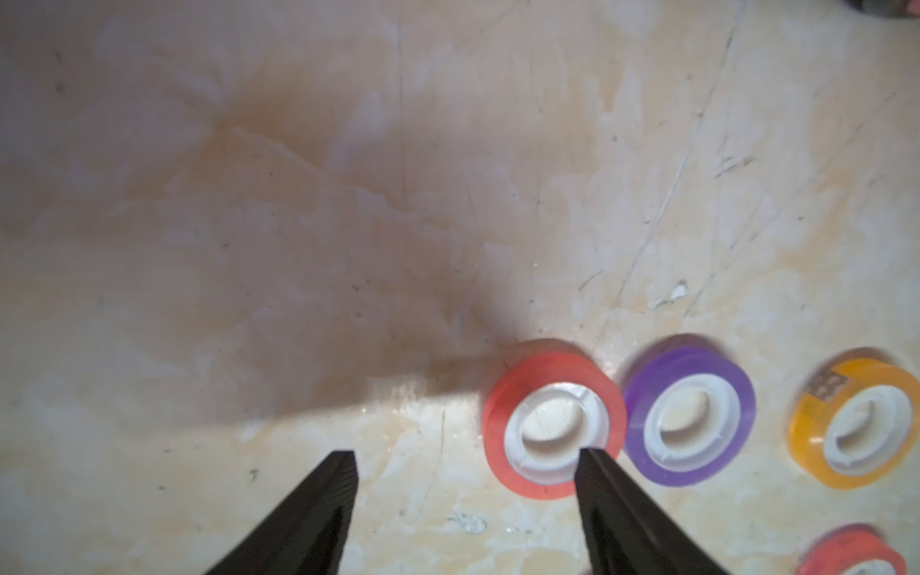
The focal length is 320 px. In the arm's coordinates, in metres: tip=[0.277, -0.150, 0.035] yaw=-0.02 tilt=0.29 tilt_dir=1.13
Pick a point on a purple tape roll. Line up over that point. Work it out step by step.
Purple tape roll: at (685, 456)
Where the gripper would land: (455, 413)
Gap right in the picture ~ 0.093 m
Gap up in the picture ~ -0.022 m
Picture right, in the arm's axes = (cos(yaw), sin(yaw)) = (cos(-0.02), sin(-0.02)) = (1.000, -0.020)
Picture up, in the arm's axes = (-sin(yaw), cos(yaw)) = (0.020, 1.000)
Move = gap right * picture right + gap up * picture up = 0.093 * (1.000, -0.020) + (-0.022) * (0.020, 1.000) = (0.093, -0.024) m
Goal = tip + move = (0.277, -0.150) + (0.093, -0.024) = (0.370, -0.174) m
Distance to move = sqrt(0.093**2 + (-0.024)**2) = 0.096 m
Lined up before the move (within 0.02 m)? 0.096 >= 0.02, so no
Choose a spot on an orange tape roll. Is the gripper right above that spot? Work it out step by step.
Orange tape roll: at (838, 414)
Where the gripper would land: (455, 413)
Gap right in the picture ~ 0.157 m
Gap up in the picture ~ -0.008 m
Picture right, in the arm's axes = (cos(yaw), sin(yaw)) = (cos(-0.02), sin(-0.02)) = (1.000, -0.020)
Picture up, in the arm's axes = (-sin(yaw), cos(yaw)) = (0.020, 1.000)
Move = gap right * picture right + gap up * picture up = 0.157 * (1.000, -0.020) + (-0.008) * (0.020, 1.000) = (0.157, -0.011) m
Goal = tip + move = (0.277, -0.150) + (0.157, -0.011) = (0.434, -0.161) m
Distance to move = sqrt(0.157**2 + (-0.011)**2) = 0.157 m
Lined up (within 0.02 m)? 0.157 >= 0.02, so no
